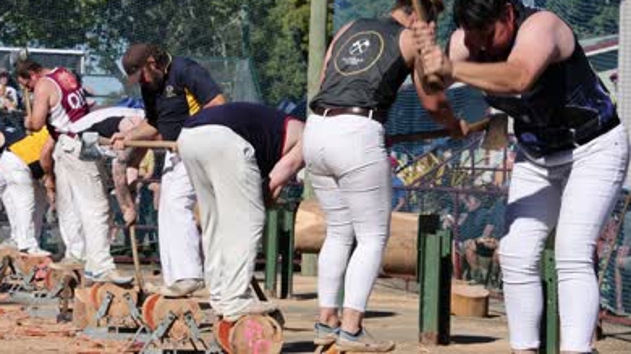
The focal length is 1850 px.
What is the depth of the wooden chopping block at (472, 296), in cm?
1383.6
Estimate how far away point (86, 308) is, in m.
12.430
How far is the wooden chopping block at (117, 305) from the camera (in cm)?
1199.2
